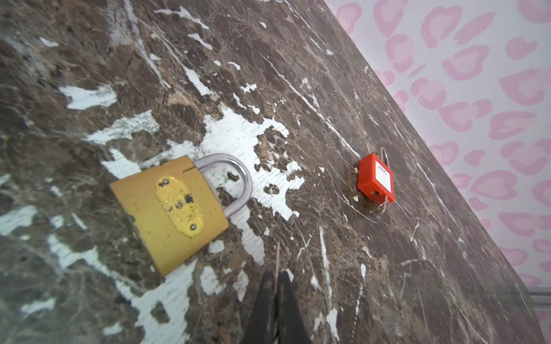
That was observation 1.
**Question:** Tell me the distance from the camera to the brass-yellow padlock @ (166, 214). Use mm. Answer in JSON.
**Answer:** {"result_mm": 93}

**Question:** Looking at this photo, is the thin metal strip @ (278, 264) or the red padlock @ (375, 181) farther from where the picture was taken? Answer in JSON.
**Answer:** {"result": "red padlock"}

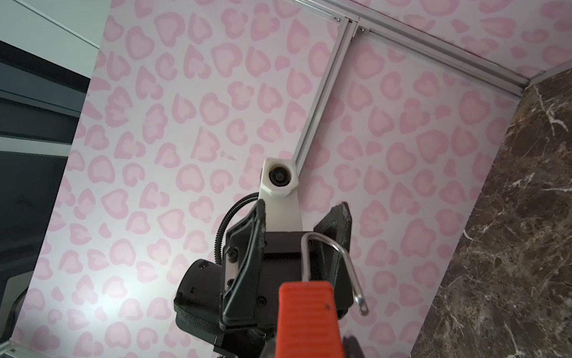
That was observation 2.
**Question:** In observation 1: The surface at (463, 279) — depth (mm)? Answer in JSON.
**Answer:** {"result_mm": 288}

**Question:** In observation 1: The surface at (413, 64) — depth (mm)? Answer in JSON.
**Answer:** {"result_mm": 427}

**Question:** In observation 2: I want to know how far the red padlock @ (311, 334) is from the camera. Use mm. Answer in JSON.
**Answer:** {"result_mm": 80}

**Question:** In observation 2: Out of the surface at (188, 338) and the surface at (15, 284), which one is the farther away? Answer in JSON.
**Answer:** {"result": "surface at (15, 284)"}

